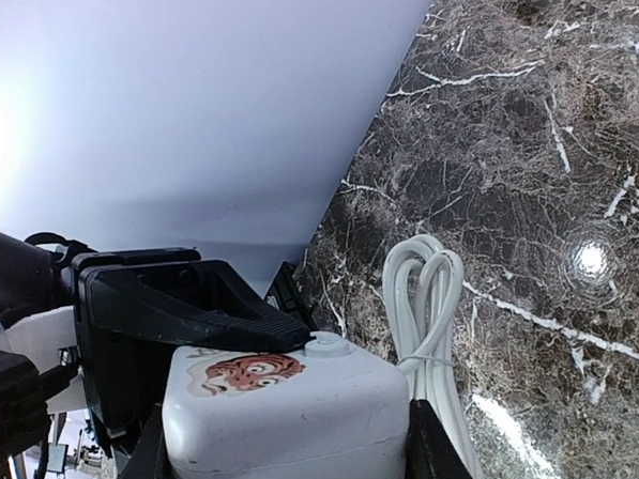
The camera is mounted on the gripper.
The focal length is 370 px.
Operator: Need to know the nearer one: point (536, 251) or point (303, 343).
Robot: point (303, 343)
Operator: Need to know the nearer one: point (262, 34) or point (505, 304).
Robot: point (505, 304)
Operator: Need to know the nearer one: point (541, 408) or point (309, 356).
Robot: point (309, 356)
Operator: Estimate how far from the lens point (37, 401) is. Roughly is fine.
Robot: ~4 inches
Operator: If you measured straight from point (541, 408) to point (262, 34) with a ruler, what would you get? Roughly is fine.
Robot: ~23 inches
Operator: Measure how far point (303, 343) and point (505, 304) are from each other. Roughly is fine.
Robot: ~9 inches
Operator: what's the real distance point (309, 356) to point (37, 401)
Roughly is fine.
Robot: ~4 inches
